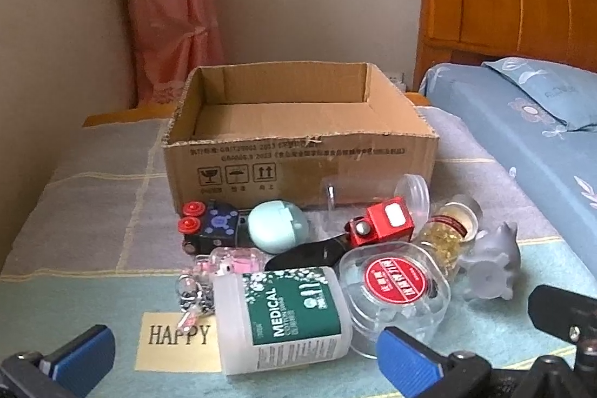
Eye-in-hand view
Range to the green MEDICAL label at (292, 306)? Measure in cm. 24 cm, roughly.
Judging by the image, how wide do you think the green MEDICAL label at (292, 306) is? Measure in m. Just about 0.05 m.
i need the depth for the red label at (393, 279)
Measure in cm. I'd estimate 26 cm.
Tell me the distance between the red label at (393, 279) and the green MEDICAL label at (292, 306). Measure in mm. It comes to 74 mm.
